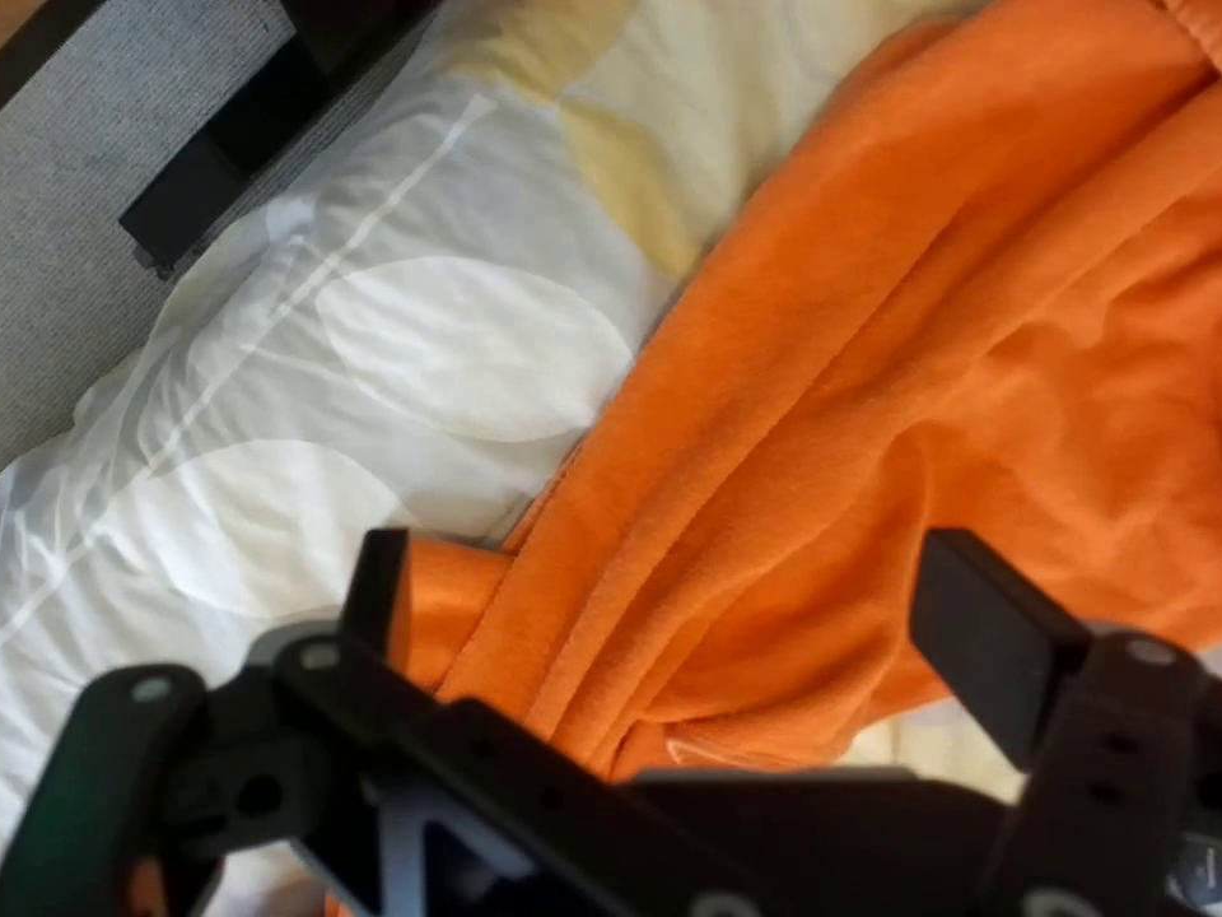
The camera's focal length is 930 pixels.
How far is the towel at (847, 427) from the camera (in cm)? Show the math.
Real size ≈ 30.6 cm
Endpoints: (847, 83), (847, 744)
Size in pixels = 744 - 83 = 661 px
Distance = focal length · real size / size in pixels = 930 · 30.6 / 661 = 43.1 cm
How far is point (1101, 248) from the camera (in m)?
0.419
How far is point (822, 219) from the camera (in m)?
0.433
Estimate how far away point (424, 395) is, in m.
0.465
